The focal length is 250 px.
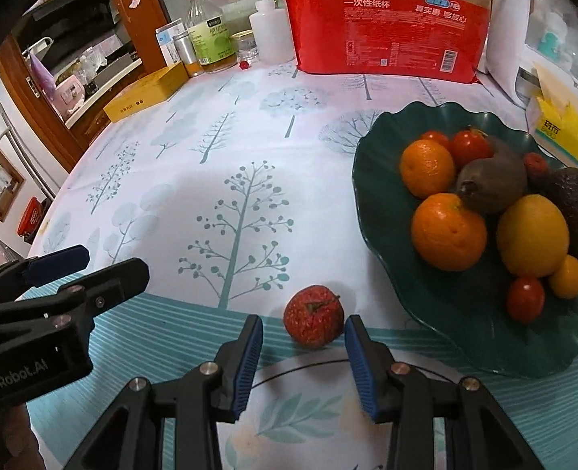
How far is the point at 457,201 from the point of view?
10.6 cm

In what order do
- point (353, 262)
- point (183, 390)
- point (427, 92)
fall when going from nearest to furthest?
point (183, 390) < point (353, 262) < point (427, 92)

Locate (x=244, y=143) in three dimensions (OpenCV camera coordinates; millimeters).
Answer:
(-43, -89, 225)

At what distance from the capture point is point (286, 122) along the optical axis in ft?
0.765

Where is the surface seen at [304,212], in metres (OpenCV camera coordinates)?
(0.011, -0.015, 0.168)

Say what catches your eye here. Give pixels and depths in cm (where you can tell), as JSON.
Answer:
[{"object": "avocado", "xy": [575, 205]}, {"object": "lemon", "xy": [532, 235]}, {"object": "white squeeze bottle", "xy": [270, 31]}, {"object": "small red fruit", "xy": [313, 317], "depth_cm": 10.5}, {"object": "yellow tissue pack", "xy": [569, 136]}, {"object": "glass bottle", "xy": [210, 35]}]

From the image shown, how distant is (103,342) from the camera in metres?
0.143

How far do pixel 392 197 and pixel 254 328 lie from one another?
11.3cm

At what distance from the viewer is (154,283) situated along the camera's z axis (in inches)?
6.37

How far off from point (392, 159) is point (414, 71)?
8.99 inches

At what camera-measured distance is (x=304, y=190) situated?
7.05 inches

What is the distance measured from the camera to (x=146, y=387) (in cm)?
5.9

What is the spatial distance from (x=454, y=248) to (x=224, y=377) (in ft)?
0.371

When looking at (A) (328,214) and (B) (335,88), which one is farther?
(B) (335,88)

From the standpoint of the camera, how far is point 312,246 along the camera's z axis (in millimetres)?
153

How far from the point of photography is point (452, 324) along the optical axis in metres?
0.093

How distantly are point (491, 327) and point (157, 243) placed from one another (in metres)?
0.240

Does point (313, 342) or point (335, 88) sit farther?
point (335, 88)
